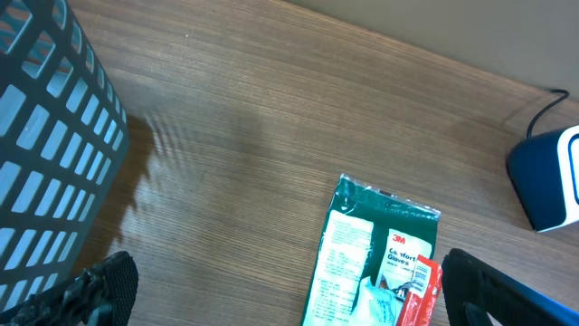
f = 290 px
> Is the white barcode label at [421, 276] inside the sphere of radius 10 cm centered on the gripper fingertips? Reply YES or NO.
NO.
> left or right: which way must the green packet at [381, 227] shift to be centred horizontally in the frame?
Left.
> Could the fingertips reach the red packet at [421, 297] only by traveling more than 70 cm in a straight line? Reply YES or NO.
NO.
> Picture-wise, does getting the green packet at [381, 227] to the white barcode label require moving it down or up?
Down.
